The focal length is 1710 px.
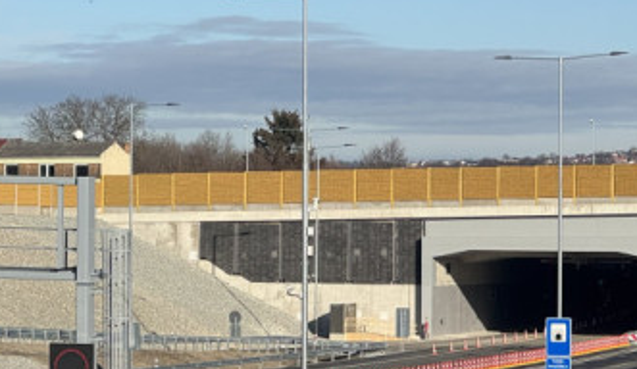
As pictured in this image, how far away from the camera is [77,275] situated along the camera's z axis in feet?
119

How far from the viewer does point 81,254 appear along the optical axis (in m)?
36.1

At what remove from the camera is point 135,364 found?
254 ft

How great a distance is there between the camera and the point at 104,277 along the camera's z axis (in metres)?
37.0

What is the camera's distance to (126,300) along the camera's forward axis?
35.6m
